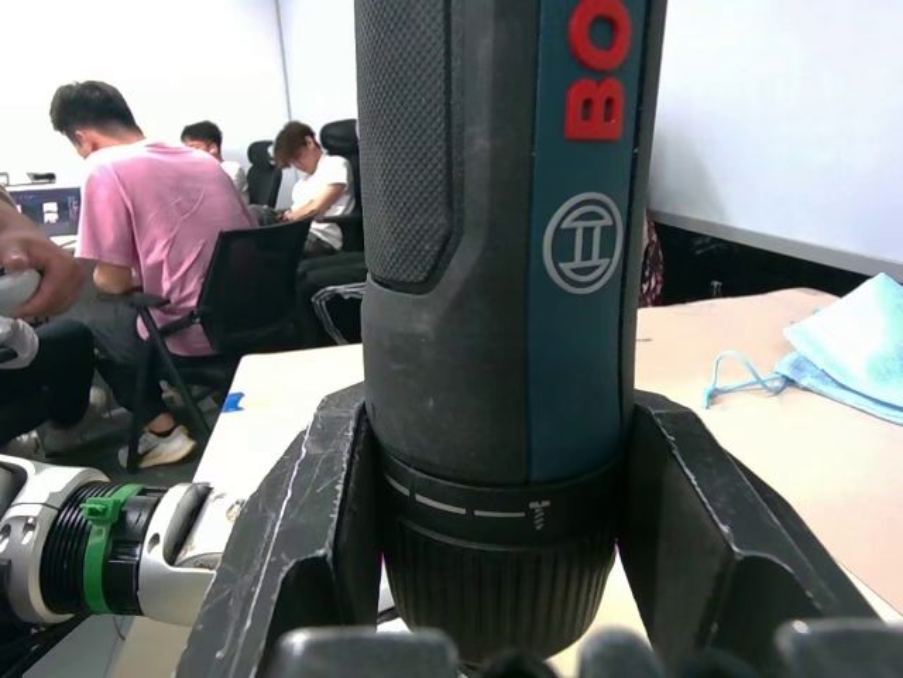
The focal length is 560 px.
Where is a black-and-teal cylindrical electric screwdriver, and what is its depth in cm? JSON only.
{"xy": [505, 113], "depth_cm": 5.7}
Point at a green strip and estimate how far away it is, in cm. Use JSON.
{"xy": [102, 512], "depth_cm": 23.4}
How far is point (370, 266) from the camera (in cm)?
7.0
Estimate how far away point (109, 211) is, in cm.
132.9
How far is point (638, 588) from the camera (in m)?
0.075
